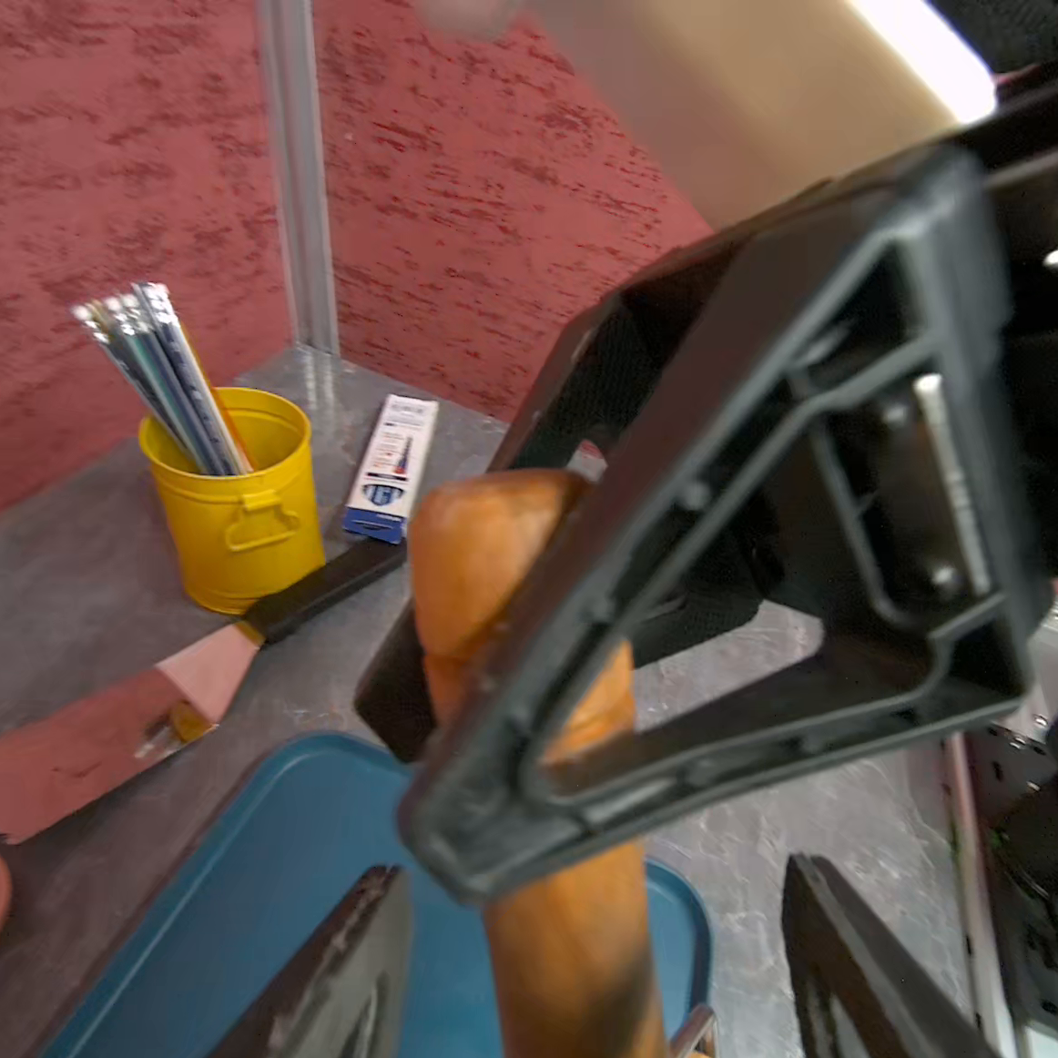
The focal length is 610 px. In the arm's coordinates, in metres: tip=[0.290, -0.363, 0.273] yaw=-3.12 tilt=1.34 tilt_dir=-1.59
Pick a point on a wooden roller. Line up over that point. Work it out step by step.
Wooden roller: at (570, 1037)
Where the gripper would land: (597, 888)
Gap right in the picture ~ -0.002 m
Gap up in the picture ~ -0.017 m
Picture right, in the arm's axes = (cos(yaw), sin(yaw)) = (cos(-3.12), sin(-3.12)) = (-1.000, -0.022)
Picture up, in the arm's axes = (-sin(yaw), cos(yaw)) = (0.022, -1.000)
Move = gap right * picture right + gap up * picture up = -0.002 * (-1.000, -0.022) + (-0.017) * (0.022, -1.000) = (0.002, 0.017) m
New position = tip + move = (0.290, -0.363) + (0.002, 0.017) = (0.292, -0.346) m
Length of the move = sqrt(0.002**2 + 0.017**2) = 0.017 m
Lined up to begin with (within 0.02 m)? 0.017 < 0.02, so yes
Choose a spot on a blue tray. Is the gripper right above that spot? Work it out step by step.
Blue tray: at (309, 825)
Where the gripper would land: (597, 888)
Gap right in the picture ~ -0.112 m
Gap up in the picture ~ 0.124 m
Picture right, in the arm's axes = (cos(yaw), sin(yaw)) = (cos(-3.12), sin(-3.12)) = (-1.000, -0.022)
Picture up, in the arm's axes = (-sin(yaw), cos(yaw)) = (0.022, -1.000)
Move = gap right * picture right + gap up * picture up = -0.112 * (-1.000, -0.022) + 0.124 * (0.022, -1.000) = (0.115, -0.122) m
New position = tip + move = (0.290, -0.363) + (0.115, -0.122) = (0.405, -0.485) m
Length of the move = sqrt(0.115**2 + (-0.122)**2) = 0.168 m
Lined up (within 0.02 m)? 0.168 >= 0.02, so no
